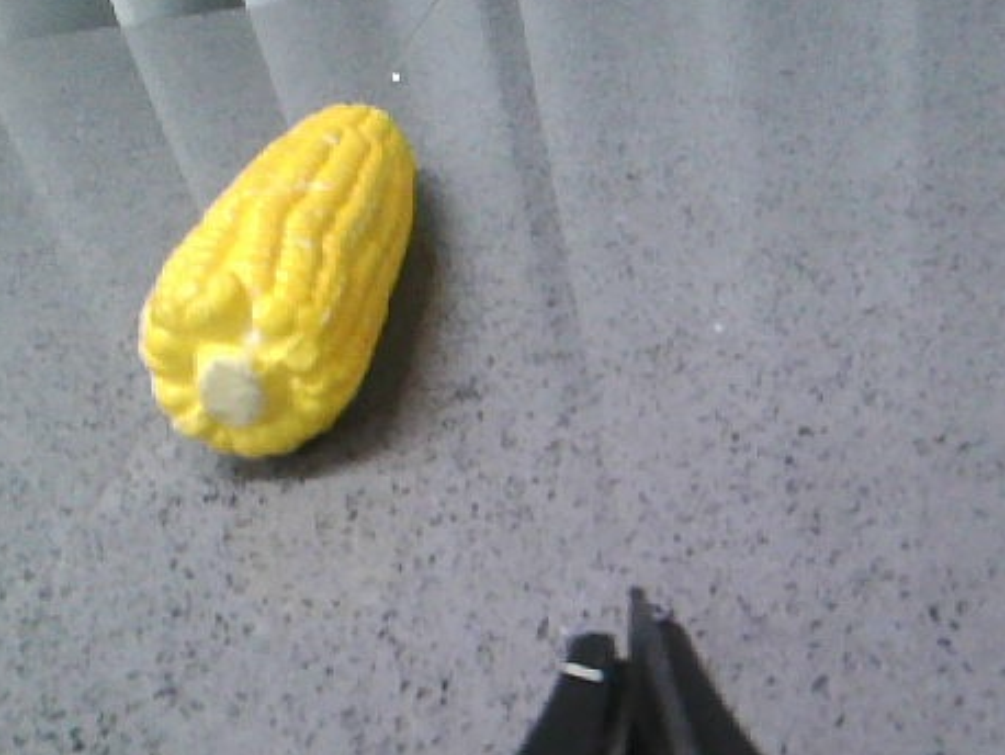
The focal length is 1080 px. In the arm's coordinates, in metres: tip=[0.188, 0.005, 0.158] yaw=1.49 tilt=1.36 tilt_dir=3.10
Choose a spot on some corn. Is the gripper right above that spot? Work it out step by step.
Corn: pixel (279, 275)
Spot straight below the gripper: below the picture
Offset right in the picture: about -0.078 m
Offset up in the picture: about 0.134 m
Picture right, in the arm's axes = (cos(yaw), sin(yaw)) = (cos(1.49), sin(1.49)) = (0.081, 0.997)
Picture up, in the arm's axes = (-sin(yaw), cos(yaw)) = (-0.997, 0.081)
Move = offset right * picture right + offset up * picture up = -0.078 * (0.081, 0.997) + 0.134 * (-0.997, 0.081) = (-0.140, -0.067) m
New position = tip + move = (0.188, 0.005) + (-0.140, -0.067) = (0.048, -0.062) m
Length of the move = sqrt((-0.140)^2 + (-0.067)^2) = 0.155 m
Lined up (within 0.02 m)? 0.155 >= 0.02, so no
